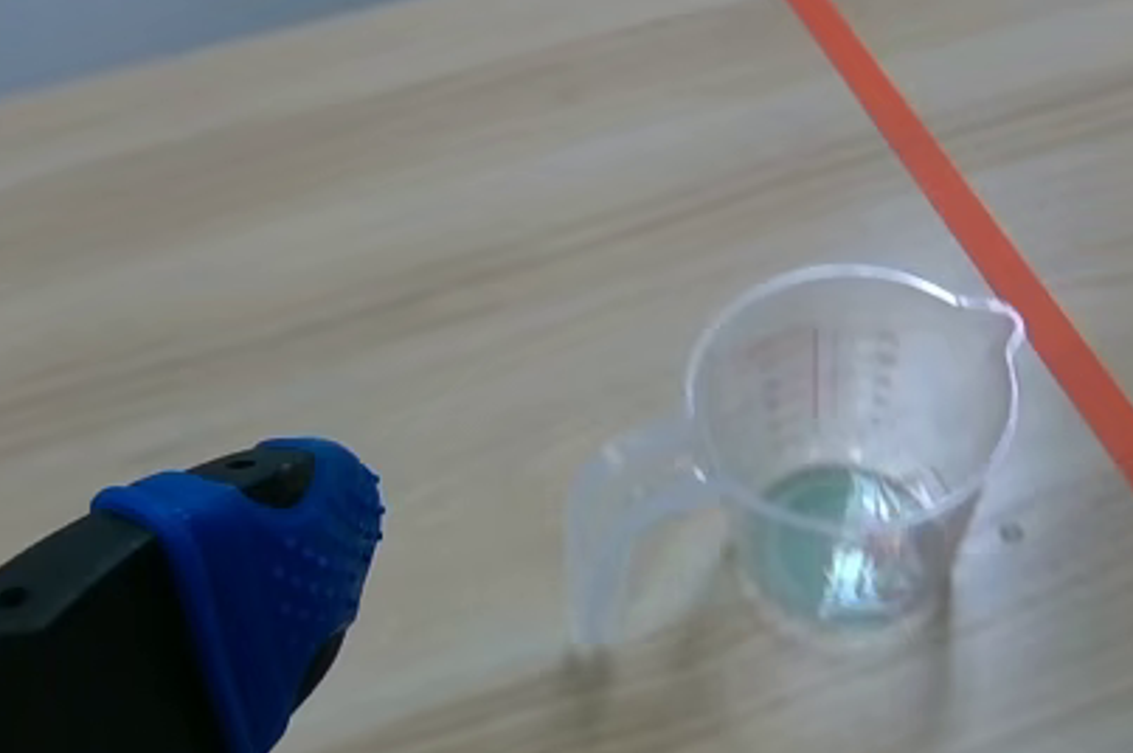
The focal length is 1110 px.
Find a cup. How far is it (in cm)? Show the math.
Location: (847, 417)
Opposite edges: (781, 275), (808, 626)
Apparent size = sqrt((808 - 781)**2 + (626 - 275)**2) = 352 px
Real size ~ 11.4 cm
Depth = focal length * real size / apparent size = 1110 * 11.4 / 352 = 35.9 cm
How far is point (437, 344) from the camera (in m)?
0.441
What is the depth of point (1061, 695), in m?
0.347
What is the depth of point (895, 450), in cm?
39.0
